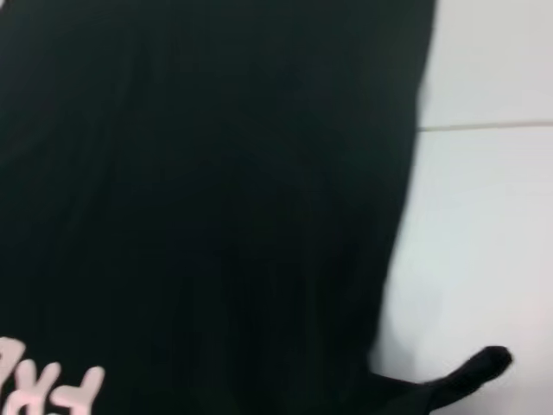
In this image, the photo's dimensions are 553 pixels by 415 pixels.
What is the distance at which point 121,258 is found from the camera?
387mm

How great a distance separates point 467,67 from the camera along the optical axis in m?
0.372

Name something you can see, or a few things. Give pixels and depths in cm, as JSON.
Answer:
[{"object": "shirt", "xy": [216, 173], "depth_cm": 39.9}]

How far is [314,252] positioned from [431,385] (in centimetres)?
10.5

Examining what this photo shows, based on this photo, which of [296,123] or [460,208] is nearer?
[460,208]

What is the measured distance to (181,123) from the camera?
1.447 feet

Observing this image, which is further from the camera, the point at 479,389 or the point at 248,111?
the point at 248,111

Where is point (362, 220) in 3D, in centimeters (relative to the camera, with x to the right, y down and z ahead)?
(5.2, 0.7, 33.5)

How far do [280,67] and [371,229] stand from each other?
6.98 inches

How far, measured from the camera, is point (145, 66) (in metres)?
0.499

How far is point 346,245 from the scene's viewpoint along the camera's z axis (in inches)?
12.97

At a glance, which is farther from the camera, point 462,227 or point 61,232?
point 61,232

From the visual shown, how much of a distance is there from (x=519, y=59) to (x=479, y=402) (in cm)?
23.1

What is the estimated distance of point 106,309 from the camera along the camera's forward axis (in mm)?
367

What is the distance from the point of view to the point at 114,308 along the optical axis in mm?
365

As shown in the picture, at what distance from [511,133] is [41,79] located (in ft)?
1.500

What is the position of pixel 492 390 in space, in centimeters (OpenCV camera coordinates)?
(10.5, 9.0, 26.3)

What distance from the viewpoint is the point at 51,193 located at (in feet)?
1.484
